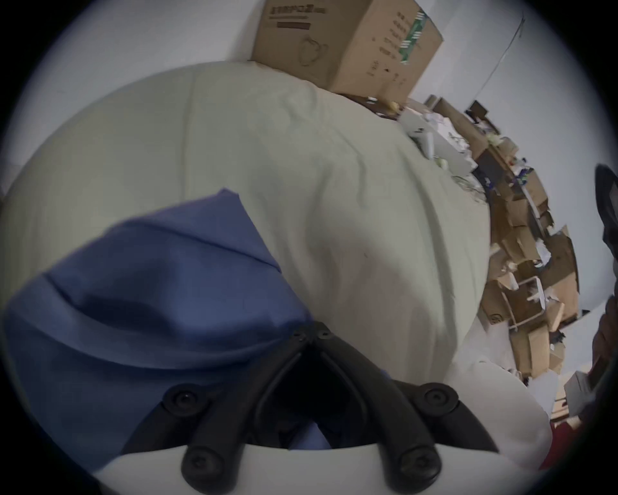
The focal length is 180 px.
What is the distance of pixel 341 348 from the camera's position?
0.076 metres

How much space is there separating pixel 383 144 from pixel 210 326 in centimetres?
35.8

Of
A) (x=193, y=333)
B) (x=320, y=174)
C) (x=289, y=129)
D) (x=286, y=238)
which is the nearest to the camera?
(x=193, y=333)

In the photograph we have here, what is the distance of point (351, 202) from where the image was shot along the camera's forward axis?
0.167m

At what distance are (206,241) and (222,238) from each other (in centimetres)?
1.2

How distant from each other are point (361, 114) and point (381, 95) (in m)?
0.380

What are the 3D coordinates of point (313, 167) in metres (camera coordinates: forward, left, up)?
(0.175, -0.004, 0.083)

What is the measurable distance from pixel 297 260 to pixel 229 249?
0.159ft

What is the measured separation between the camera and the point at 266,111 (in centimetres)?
21.6

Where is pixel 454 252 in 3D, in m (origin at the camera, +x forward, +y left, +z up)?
(0.197, -0.196, -0.006)

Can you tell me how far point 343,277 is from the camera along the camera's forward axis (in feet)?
0.442

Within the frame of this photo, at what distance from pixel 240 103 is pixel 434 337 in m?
0.393

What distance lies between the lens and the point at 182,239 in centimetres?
10.7

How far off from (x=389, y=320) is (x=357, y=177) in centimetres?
15.1

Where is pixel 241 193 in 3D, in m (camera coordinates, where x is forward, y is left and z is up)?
(0.134, 0.053, 0.043)

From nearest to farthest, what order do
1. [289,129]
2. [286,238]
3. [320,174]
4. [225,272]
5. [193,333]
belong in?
[193,333] < [225,272] < [286,238] < [320,174] < [289,129]

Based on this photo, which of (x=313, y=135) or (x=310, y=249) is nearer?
(x=310, y=249)

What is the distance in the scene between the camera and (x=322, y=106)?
292 mm

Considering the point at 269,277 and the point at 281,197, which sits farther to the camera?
the point at 281,197

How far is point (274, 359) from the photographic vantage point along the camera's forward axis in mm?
70

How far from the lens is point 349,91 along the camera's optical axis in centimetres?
44.8

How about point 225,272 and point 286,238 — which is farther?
point 286,238

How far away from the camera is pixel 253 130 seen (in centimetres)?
18.2
